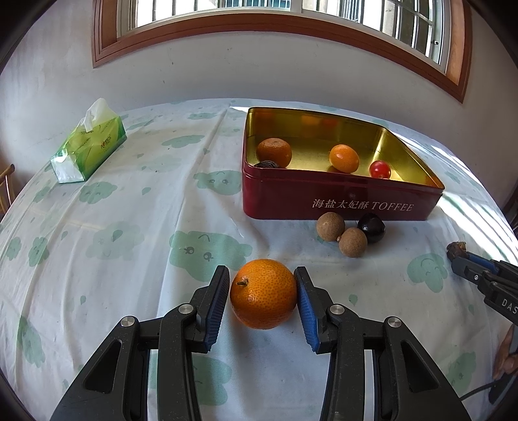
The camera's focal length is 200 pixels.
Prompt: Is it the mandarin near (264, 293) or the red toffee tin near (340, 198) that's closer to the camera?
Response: the mandarin

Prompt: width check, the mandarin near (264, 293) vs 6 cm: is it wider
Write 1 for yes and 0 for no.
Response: 0

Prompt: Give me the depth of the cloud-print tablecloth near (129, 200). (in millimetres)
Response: 185 mm

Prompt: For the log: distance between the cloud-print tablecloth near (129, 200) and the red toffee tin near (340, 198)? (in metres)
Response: 0.213 m

